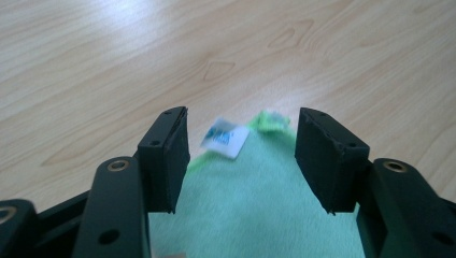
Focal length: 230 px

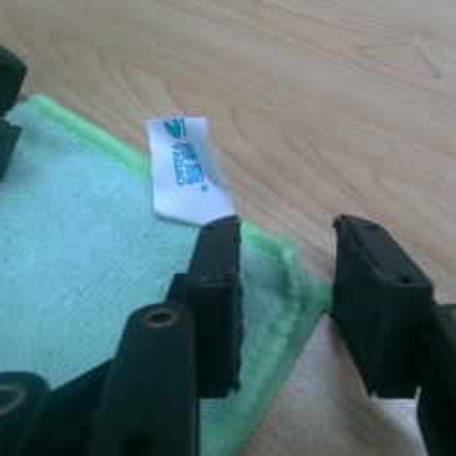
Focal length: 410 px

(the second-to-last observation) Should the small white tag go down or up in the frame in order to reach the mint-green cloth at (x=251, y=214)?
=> Down
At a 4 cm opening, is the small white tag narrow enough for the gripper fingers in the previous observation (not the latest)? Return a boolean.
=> True
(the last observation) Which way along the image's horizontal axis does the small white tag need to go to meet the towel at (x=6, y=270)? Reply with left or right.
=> Left
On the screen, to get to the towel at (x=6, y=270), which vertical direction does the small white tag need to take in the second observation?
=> Down
